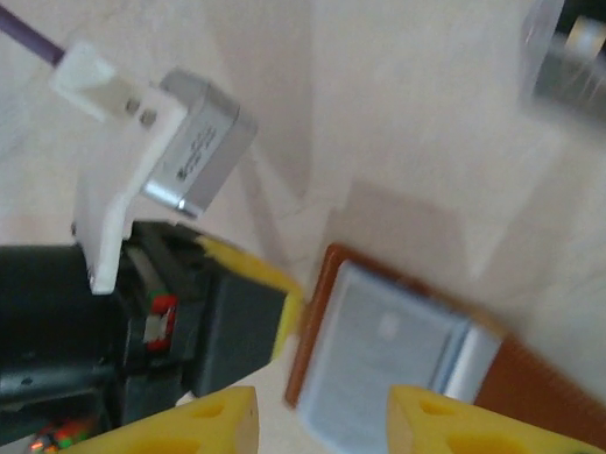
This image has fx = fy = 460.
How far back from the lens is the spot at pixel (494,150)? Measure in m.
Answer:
0.194 m
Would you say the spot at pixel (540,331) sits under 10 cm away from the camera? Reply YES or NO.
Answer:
NO
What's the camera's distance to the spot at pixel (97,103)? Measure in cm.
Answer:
16.1 cm
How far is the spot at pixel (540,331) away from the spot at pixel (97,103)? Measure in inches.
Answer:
7.6 in
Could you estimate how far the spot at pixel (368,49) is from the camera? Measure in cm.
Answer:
22.8 cm
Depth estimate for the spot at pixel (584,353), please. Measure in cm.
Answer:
17.7 cm
